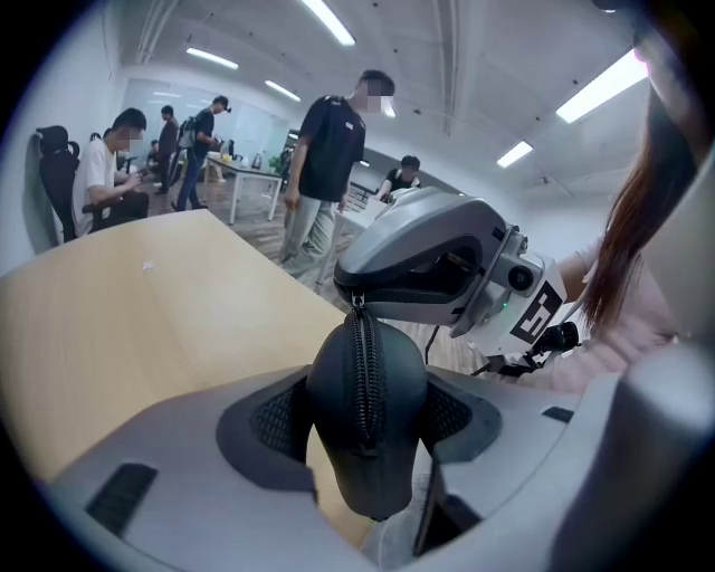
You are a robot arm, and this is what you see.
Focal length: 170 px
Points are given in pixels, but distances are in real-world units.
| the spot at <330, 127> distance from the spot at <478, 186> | 17 ft |
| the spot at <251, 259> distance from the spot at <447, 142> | 19 ft |
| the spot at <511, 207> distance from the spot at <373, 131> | 16 ft |
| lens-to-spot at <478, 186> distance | 13 ft |
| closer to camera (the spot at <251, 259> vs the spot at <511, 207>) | the spot at <251, 259> |
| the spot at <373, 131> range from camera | 13 ft |
